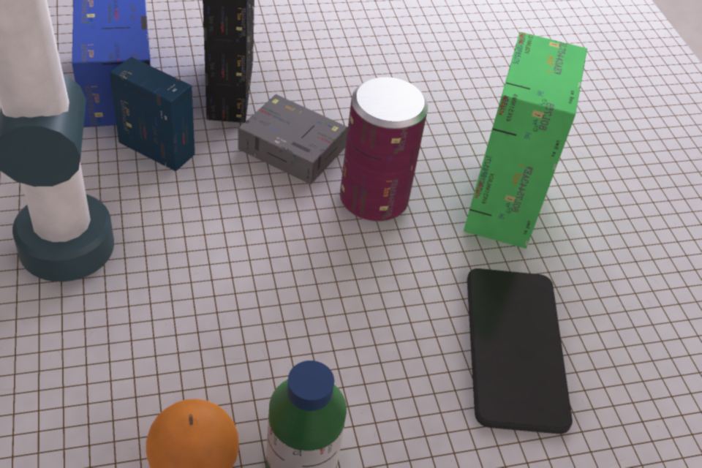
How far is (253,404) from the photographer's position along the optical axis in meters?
0.674

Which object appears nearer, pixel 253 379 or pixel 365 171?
pixel 253 379

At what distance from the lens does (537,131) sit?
71.5cm

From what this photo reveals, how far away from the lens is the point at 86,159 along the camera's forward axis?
0.836 m

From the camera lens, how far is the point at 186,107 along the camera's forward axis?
0.799 meters

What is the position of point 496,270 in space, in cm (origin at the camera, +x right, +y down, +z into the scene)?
(12.9, 3.3, 77.9)

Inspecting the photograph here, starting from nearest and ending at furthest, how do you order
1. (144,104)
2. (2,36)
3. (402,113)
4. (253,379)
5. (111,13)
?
(2,36) → (253,379) → (402,113) → (144,104) → (111,13)

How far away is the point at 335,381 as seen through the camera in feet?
2.280

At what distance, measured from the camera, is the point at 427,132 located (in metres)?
0.910

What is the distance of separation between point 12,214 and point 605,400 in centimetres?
53.2

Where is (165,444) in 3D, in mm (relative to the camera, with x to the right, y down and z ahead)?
(-124, 140, 586)

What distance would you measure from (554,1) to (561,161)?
11.85 inches

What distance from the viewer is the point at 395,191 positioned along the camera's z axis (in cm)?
78.8

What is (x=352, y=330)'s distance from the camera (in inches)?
28.75

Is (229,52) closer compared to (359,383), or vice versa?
(359,383)

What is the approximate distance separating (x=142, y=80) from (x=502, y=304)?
37.6 cm

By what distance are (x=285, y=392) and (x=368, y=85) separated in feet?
0.984
